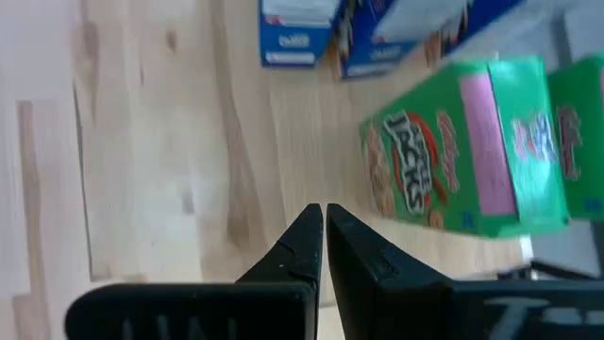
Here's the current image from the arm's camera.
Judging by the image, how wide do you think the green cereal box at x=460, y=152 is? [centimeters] About 6.9 cm, judging by the image.
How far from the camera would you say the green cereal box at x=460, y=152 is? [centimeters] It's about 12.4 cm away.
